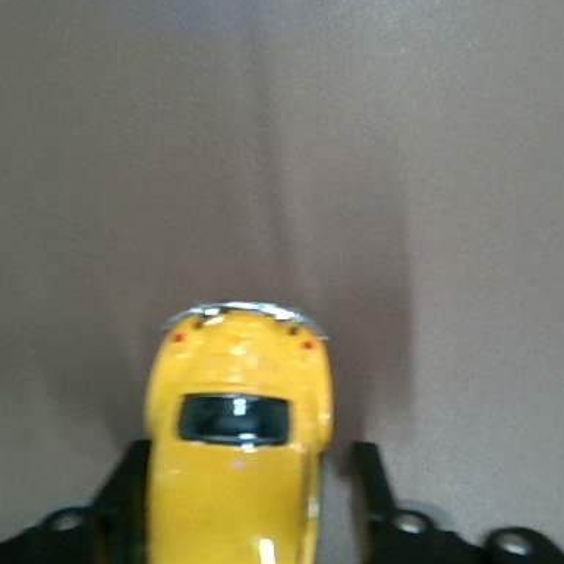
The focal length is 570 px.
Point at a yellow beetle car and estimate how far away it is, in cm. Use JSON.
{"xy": [239, 394], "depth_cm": 12.1}
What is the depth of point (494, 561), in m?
0.102
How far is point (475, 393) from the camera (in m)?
0.158
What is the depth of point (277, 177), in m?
0.151
